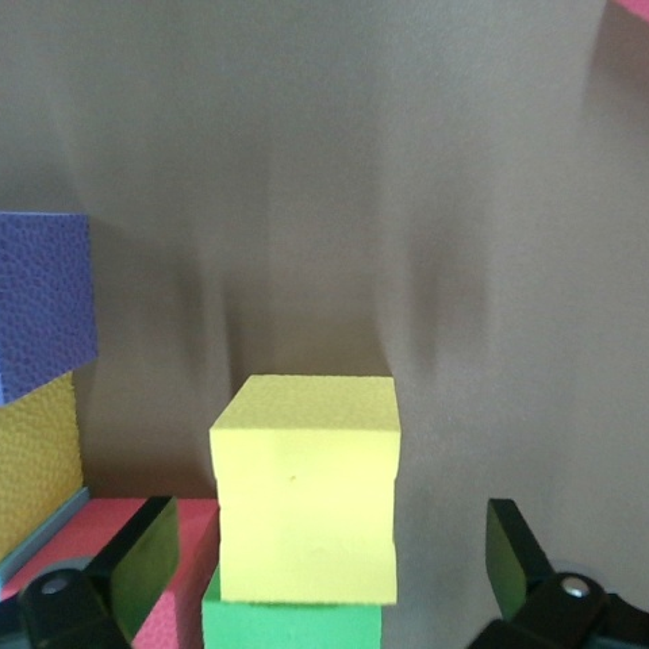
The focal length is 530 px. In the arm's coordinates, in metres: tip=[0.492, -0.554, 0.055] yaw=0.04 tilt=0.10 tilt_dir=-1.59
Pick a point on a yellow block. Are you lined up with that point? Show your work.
Yellow block: pixel (306, 488)
Where the gripper would land: (332, 528)
Gap right in the image ≈ -0.007 m
Gap up in the image ≈ 0.015 m
Image right, in the arm's axes = (cos(yaw), sin(yaw)) = (cos(0.04), sin(0.04)) = (0.999, 0.040)
Image up, in the arm's axes = (-sin(yaw), cos(yaw)) = (-0.040, 0.999)
Move = gap right · image right + gap up · image up = -0.007 · (0.999, 0.040) + 0.015 · (-0.040, 0.999) = (-0.008, 0.015) m
Target = tip + move = (0.492, -0.554) + (-0.008, 0.015) = (0.484, -0.539) m
Distance to move = √((-0.008)² + 0.015²) = 0.017 m
Lined up (within 0.02 m)? 0.017 < 0.02, so yes
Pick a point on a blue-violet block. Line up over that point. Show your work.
Blue-violet block: pixel (8, 304)
Where the gripper would land: (332, 528)
Gap right in the image ≈ -0.102 m
Gap up in the image ≈ 0.071 m
Image right, in the arm's axes = (cos(yaw), sin(yaw)) = (cos(0.04), sin(0.04)) = (0.999, 0.040)
Image up, in the arm's axes = (-sin(yaw), cos(yaw)) = (-0.040, 0.999)
Move = gap right · image right + gap up · image up = -0.102 · (0.999, 0.040) + 0.071 · (-0.040, 0.999) = (-0.105, 0.067) m
Target = tip + move = (0.492, -0.554) + (-0.105, 0.067) = (0.387, -0.487) m
Distance to move = √((-0.105)² + 0.067²) = 0.125 m
Lined up before moving (within 0.02 m)? 0.125 ≥ 0.02, so no
